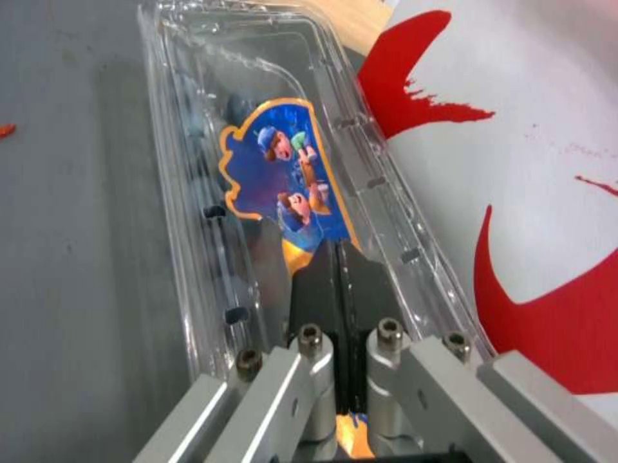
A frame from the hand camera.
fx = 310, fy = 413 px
**Question:** Quick one: the surface at 150,299 nearer the lens than the surface at 394,94? Reply YES or NO.
**Answer:** YES

**Question:** Work out whether the surface at 67,181 or the surface at 378,23 is the more distant one. Use a full sentence.
**Answer:** Comparing how far the surface at 67,181 and the surface at 378,23 are from the camera, the farther is the surface at 378,23.

**Question:** Tell me how far into the scene the surface at 135,409 sits, measured from the camera. Use a full sentence.
**Answer:** Relative to the camera, the surface at 135,409 sits at a depth of 10.1 cm.

**Question:** Say the depth of the surface at 55,416. Use a full sentence.
**Answer:** Along the camera's viewing axis, the surface at 55,416 is 9.1 cm out.

**Question:** how far apart the surface at 55,416 and the surface at 150,299
Use a full sentence.
**Answer:** distance from the surface at 55,416 to the surface at 150,299 is roughly 3.8 cm

**Question:** Along the viewing direction, how far away is the surface at 30,250? Use a full sentence.
**Answer:** The surface at 30,250 lies at roughly 10.7 cm from the camera.

